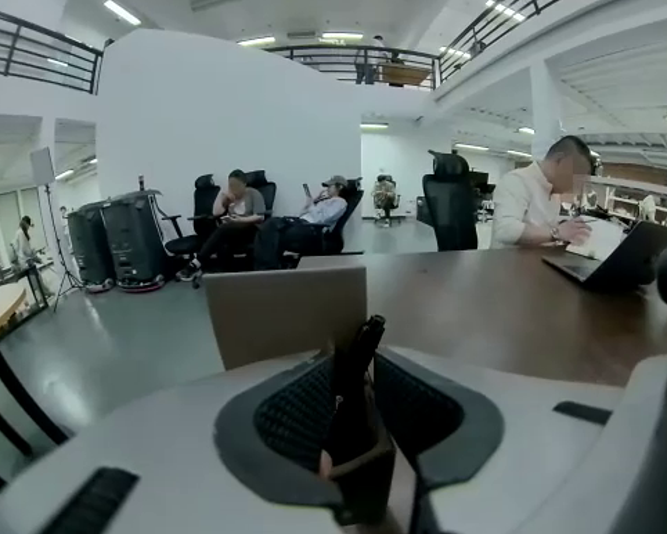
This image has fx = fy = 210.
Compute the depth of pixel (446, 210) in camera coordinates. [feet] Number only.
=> 3.4
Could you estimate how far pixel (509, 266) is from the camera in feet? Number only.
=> 1.5
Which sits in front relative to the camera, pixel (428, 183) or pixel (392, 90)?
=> pixel (428, 183)
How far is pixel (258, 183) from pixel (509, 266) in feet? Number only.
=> 7.6
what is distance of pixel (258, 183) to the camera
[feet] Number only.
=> 7.0
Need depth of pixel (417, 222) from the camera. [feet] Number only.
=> 16.0
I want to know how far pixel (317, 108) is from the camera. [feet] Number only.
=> 6.5
